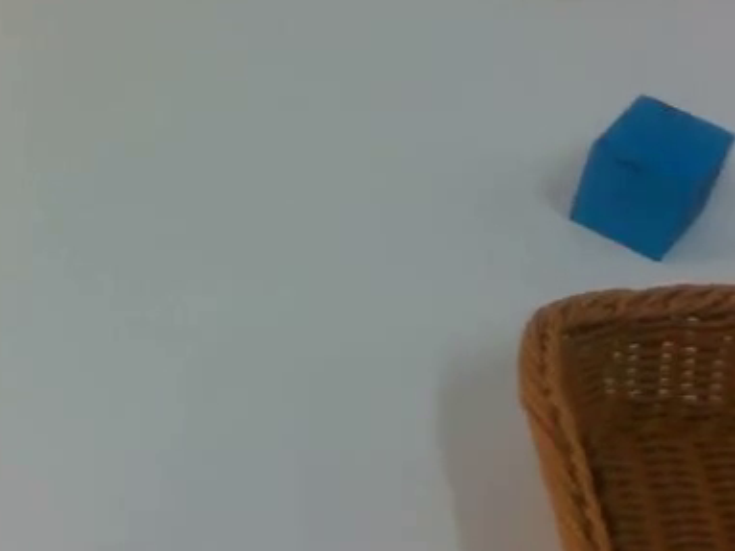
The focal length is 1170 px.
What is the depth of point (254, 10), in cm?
71.8
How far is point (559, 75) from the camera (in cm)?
66.7
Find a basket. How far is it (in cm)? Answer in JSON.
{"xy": [676, 490], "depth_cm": 46.5}
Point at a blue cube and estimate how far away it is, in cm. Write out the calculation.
Position in the image: (651, 175)
Opposite edges: (617, 241), (680, 109)
Span in pixels = sqrt((680 - 617)^2 + (241 - 109)^2) = 146 px
Real span ≈ 6.7 cm
Distance = focal length * real span / span in pixels = 1170 * 6.7 / 146 = 53.7 cm
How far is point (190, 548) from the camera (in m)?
0.462
